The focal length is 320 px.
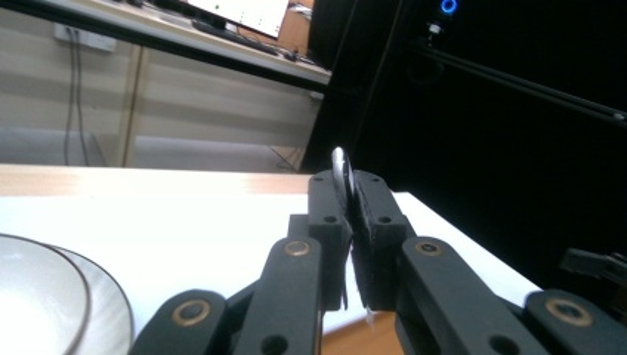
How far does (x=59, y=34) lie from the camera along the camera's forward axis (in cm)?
101.7

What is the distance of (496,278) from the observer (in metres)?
0.516

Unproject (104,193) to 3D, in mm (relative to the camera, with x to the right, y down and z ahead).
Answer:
(-250, 18, 381)

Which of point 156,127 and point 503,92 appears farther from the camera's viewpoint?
point 156,127

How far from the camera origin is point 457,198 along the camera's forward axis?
1.342 metres

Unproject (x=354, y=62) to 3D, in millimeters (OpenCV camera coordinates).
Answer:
(178, -509, 1419)

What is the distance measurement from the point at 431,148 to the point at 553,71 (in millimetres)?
515

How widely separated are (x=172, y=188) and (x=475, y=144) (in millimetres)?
1205

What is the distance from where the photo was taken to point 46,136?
1247mm

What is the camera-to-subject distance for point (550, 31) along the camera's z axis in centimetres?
109.9

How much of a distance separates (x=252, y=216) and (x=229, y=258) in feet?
0.292

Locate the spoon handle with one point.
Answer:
[340,166]

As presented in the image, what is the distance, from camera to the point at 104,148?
1.296 metres

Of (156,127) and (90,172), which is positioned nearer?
(90,172)

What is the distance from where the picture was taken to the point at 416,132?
59.08 inches

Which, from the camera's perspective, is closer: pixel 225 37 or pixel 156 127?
pixel 156 127

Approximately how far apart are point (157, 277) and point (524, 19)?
142.7cm

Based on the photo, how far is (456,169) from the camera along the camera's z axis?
1352mm
